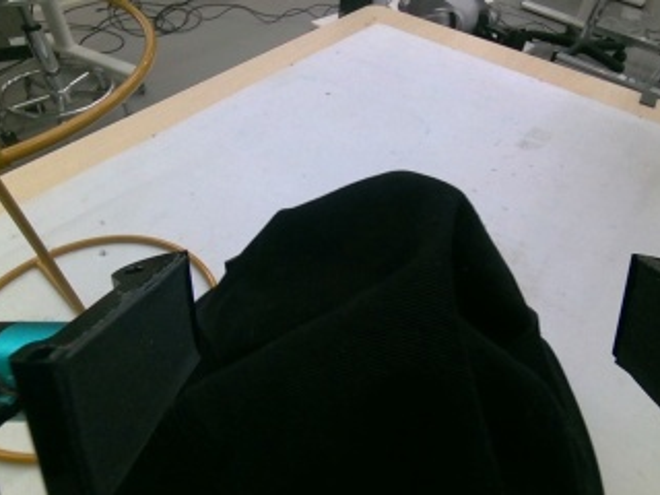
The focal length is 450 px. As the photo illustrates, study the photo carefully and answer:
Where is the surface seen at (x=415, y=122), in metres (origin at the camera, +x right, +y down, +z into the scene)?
(0.093, -0.134, 0.476)

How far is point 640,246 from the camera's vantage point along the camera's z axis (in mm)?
364

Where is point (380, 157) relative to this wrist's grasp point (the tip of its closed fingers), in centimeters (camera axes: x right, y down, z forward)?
(3.2, -9.4, 31.9)

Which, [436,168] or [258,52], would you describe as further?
[258,52]

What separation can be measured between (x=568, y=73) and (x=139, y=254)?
2.004ft

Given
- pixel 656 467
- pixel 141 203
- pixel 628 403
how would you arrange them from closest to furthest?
pixel 656 467 → pixel 628 403 → pixel 141 203

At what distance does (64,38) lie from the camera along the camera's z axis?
5.583 ft

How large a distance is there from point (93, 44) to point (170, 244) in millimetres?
2017

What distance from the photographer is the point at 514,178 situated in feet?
1.377

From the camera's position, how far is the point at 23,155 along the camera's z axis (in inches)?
4.90

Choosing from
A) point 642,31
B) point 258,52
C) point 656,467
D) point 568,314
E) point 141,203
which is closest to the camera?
point 656,467

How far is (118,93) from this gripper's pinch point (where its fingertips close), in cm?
10.7

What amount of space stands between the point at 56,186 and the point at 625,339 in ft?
1.371

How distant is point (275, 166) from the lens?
41.6 cm

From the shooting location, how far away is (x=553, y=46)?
2.106 meters

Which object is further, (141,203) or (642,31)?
(642,31)

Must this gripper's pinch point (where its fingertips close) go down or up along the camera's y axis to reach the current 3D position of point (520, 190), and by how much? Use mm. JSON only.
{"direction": "up", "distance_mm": 61}

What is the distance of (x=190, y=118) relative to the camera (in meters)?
0.461

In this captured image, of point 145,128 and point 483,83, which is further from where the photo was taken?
point 483,83

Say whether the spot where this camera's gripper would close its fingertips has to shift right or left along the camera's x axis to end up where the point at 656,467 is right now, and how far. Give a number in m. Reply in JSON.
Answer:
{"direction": "right", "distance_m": 0.171}

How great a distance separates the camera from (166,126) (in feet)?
1.476

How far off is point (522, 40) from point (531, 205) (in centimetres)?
182.7

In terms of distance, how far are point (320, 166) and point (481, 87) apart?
0.261 meters

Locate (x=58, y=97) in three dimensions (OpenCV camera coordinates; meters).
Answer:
(-0.815, -0.451, 1.401)

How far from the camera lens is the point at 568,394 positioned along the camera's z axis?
266 millimetres

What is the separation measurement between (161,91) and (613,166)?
164.4 centimetres

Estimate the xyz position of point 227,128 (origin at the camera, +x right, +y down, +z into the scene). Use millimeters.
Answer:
(-100, -118, 451)
